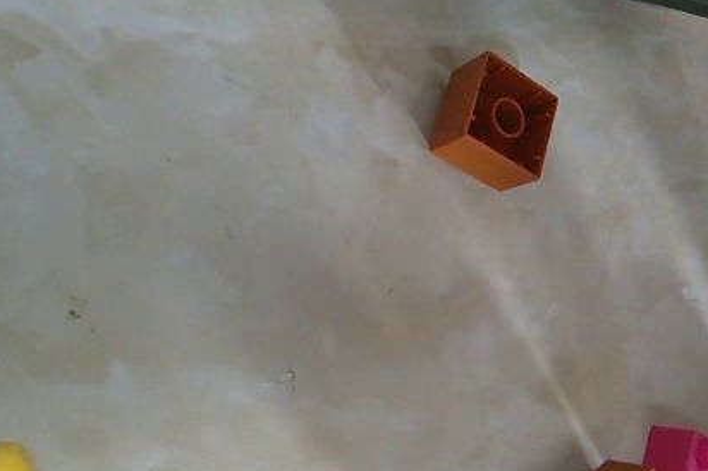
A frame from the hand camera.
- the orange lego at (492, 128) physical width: 3.6 centimeters
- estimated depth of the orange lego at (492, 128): 21.1 centimeters
